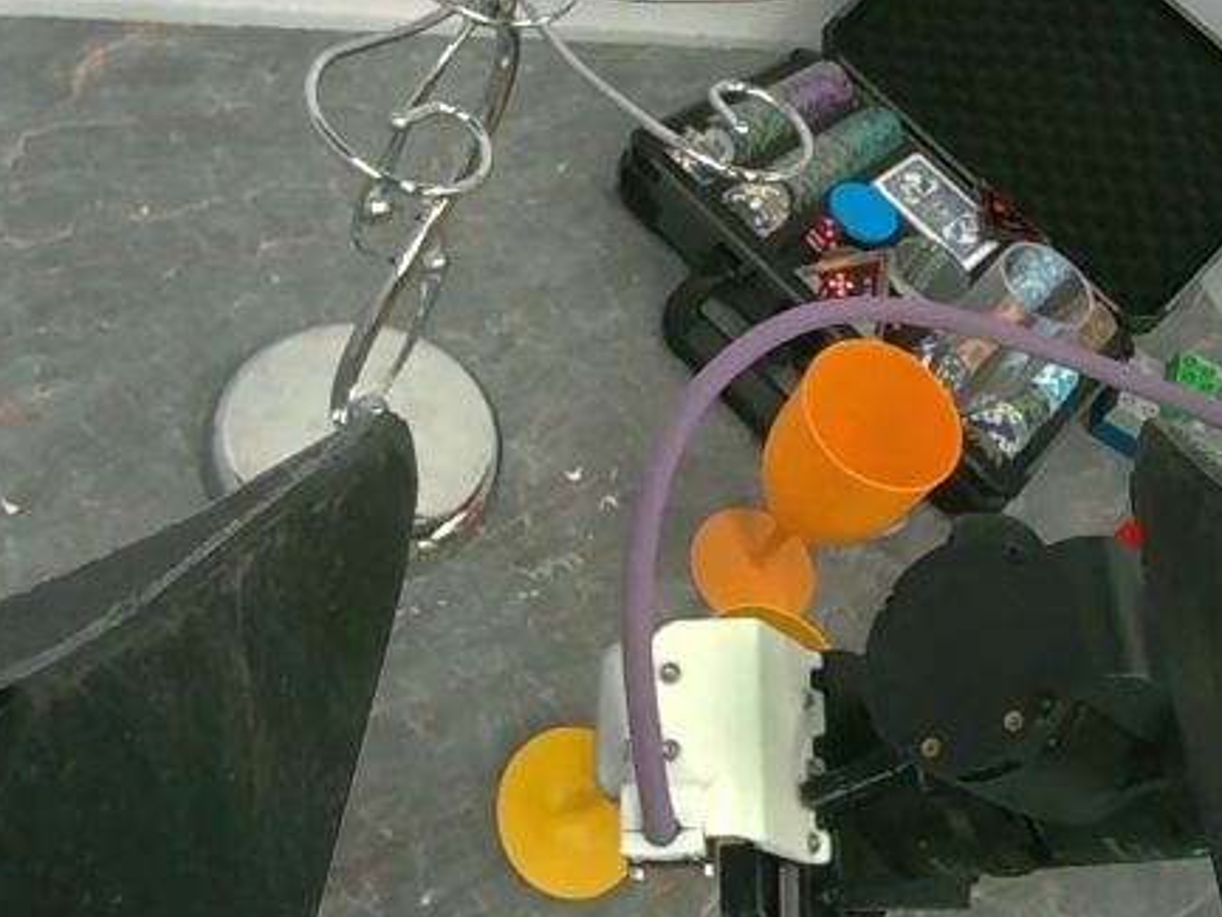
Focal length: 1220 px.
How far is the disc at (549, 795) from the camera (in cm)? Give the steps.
Real size: about 7.1 cm
Edges: (533, 740), (579, 897)
Size in the image = sqrt((579 - 533)^2 + (897 - 740)^2) = 164 px
Depth = focal length * real size / size in the image = 1220 * 7.1 / 164 = 52.8 cm
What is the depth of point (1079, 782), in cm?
28.1
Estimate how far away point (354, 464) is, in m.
0.13
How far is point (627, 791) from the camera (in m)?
0.32
